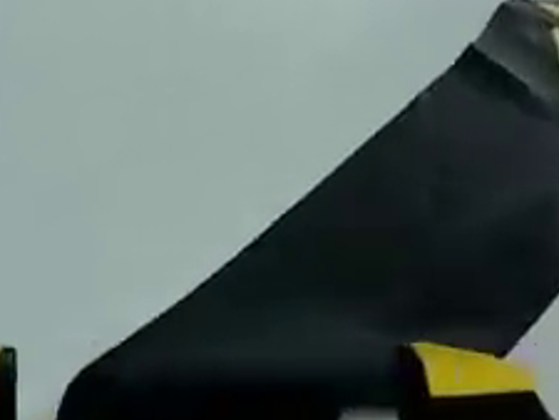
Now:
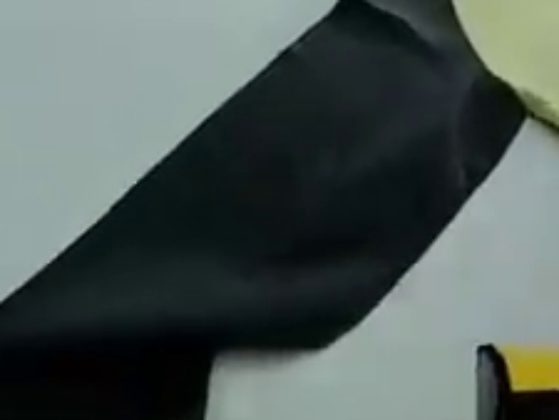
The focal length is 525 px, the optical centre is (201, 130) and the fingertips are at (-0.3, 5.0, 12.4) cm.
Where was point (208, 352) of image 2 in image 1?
[335, 408]
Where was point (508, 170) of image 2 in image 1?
out of view
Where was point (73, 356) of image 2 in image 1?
[200, 402]
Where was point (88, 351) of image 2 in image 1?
[216, 398]
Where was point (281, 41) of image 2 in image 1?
[410, 89]
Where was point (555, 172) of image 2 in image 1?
out of view
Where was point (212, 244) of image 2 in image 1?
[343, 297]
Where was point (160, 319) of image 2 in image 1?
[290, 370]
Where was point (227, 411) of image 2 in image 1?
out of view
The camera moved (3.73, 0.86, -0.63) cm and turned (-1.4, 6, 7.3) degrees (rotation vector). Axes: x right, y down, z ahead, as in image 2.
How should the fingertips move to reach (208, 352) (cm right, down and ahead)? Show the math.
Match in image 1: (335, 408)
Lens distortion: too large to triangulate
Depth by eye ≈ 16.7 cm
Right of the camera ≈ 0.2 cm
Down from the camera ≈ 7.5 cm
From the fingertips = (right, down, depth) - fingertips = (0.2, 7.5, 16.7) - (-0.3, 5.0, 12.4) = (0.5, 2.5, 4.3) cm
Between the fingers? no
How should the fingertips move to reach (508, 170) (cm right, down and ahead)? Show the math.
Match in image 1: out of view, so can't triangulate
Depth by eye ≈ 23.7 cm
Right of the camera ≈ 15.8 cm
Down from the camera ≈ 2.0 cm
From the fingertips = (right, down, depth) - fingertips = (15.8, 2.0, 23.7) - (-0.3, 5.0, 12.4) = (16.1, -3.0, 11.3) cm
Between the fingers? no
